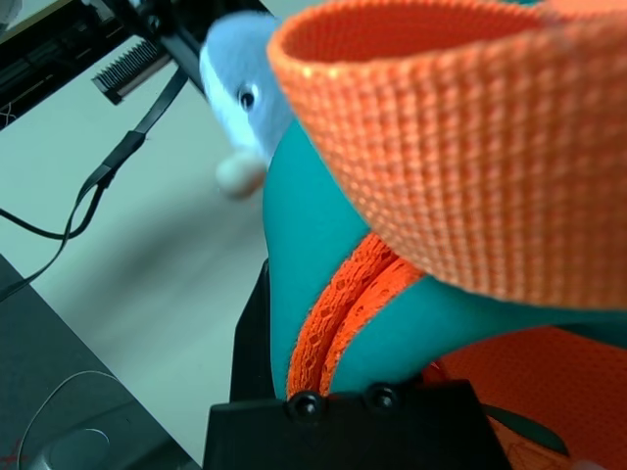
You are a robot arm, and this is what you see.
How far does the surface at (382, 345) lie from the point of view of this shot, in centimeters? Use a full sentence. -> In camera coordinates, the surface at (382, 345) has a depth of 6.8 cm.
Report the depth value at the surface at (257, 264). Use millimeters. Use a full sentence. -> Measured from the camera, the surface at (257, 264) is 359 mm away.
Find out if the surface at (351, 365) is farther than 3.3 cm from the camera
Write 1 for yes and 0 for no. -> 1
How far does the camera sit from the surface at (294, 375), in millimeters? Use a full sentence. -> The surface at (294, 375) has a depth from the camera of 76 mm.
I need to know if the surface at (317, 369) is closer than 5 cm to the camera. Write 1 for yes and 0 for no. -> 0
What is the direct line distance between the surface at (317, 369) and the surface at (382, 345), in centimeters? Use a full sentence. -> The surface at (317, 369) and the surface at (382, 345) sit about 1.5 cm from each other.
